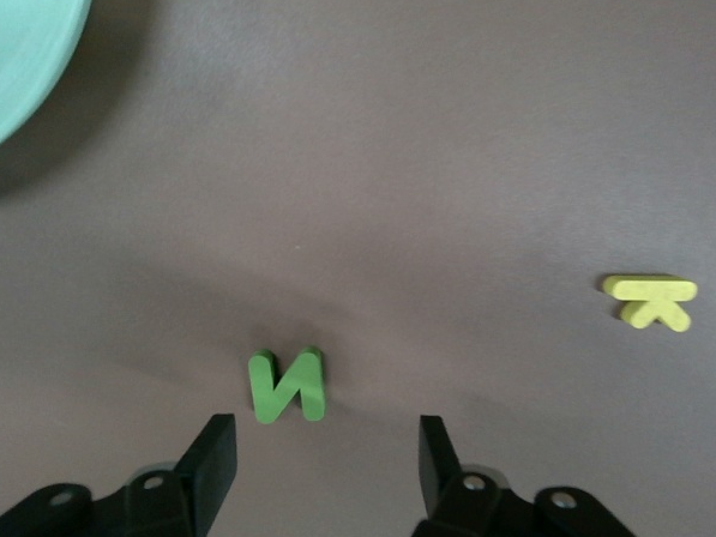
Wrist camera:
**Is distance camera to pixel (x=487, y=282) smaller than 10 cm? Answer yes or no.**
no

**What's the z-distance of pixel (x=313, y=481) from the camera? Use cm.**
I'd say 21.5 cm.

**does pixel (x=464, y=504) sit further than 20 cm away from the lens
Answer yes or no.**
no

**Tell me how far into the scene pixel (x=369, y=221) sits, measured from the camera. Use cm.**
Looks like 18.6 cm.

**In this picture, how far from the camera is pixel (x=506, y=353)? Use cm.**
20.0 cm.

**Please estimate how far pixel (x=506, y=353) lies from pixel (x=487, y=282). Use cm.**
Around 3.3 cm.

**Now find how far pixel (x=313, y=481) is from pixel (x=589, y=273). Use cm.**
My estimate is 15.4 cm.

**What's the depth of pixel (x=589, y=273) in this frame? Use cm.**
Estimated at 19.2 cm.

